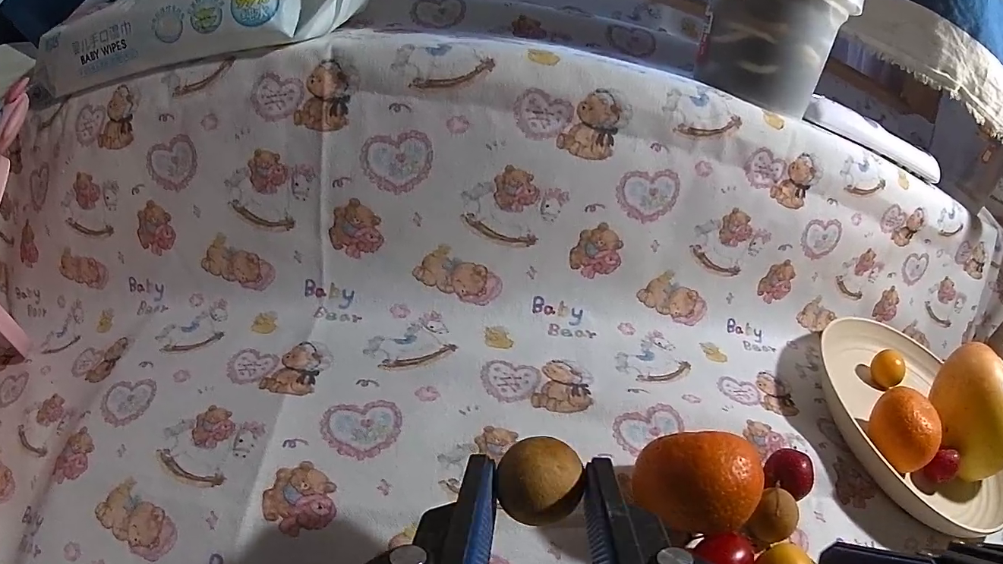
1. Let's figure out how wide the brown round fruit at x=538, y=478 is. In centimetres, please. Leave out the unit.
2.2
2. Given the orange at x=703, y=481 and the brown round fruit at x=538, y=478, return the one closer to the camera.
brown round fruit
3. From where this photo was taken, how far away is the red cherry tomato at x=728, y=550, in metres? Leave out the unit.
0.148
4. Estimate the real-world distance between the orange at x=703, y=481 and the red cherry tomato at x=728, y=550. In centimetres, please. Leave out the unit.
3.1
